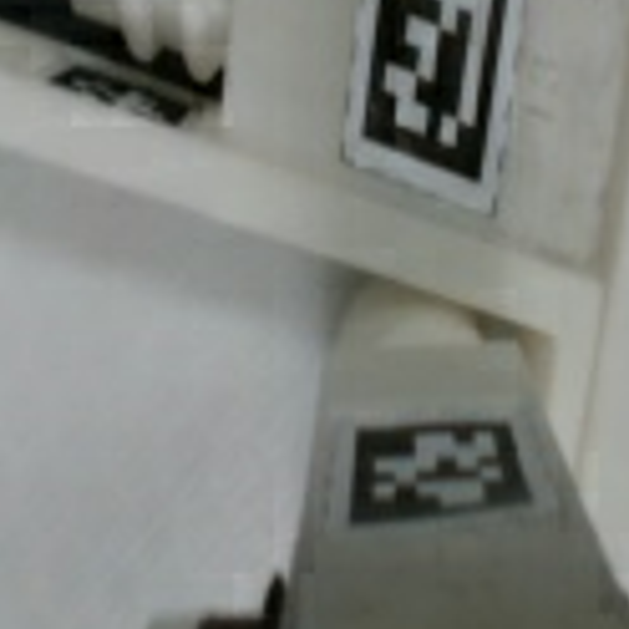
| depth at the surface at (83,550) (centimeters) | 16.3 |
| depth of the surface at (251,68) (centimeters) | 12.6 |
| greater camera distance (the surface at (78,362), the surface at (58,78)) | surface at (78,362) |
| the surface at (230,276) z distance from camera (centimeters) | 15.6 |
| distance between the surface at (251,68) and the surface at (83,550) (centimeters) | 6.9 |
| Euclidean the surface at (78,362)–the surface at (230,276) (centimeters) | 3.0 |
| distance camera to the surface at (190,296) (centimeters) | 15.6 |
